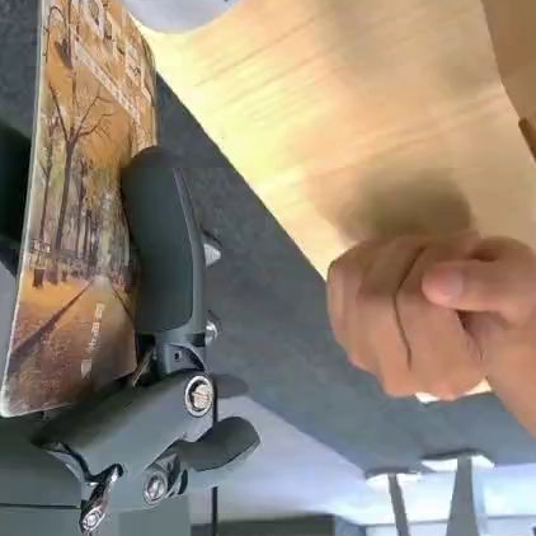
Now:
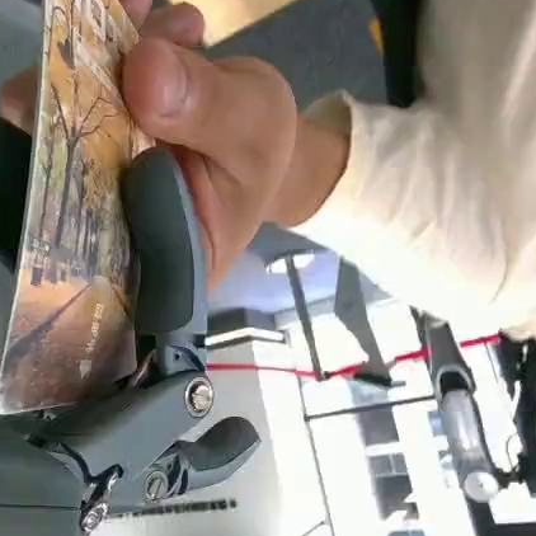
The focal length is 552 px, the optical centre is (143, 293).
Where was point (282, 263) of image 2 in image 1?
[384, 479]
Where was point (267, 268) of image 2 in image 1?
[365, 482]
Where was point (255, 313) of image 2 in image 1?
[344, 522]
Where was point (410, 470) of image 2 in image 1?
out of view
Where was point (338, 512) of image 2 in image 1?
out of view
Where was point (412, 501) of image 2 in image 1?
out of view
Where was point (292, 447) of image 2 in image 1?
out of view
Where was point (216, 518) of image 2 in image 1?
out of view
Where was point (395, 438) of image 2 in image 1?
out of view
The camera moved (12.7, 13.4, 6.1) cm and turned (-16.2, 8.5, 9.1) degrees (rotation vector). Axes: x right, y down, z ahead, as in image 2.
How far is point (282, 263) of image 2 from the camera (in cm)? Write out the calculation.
In image 1: (384, 479)
Lens distortion: small
With the camera's turn undone = (384, 479) rotated by (16.2, -8.5, -9.1) degrees = (296, 282)
Parallax in y = 282 - 263 = 19 px
Pixels from centre = 282 - 293 = -11 px
Depth = (focal length × move down - pixels from centre × move ahead) / parallax = (552 × 13.4 - (-11) × 6.1) / 19 = (7396.8 - (-67.1)) / 19 = 7463.9 / 19 = 392.8 cm
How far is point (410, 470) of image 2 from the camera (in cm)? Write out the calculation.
In image 1: out of view, so can't triangulate
Depth ≈ 519.0 cm
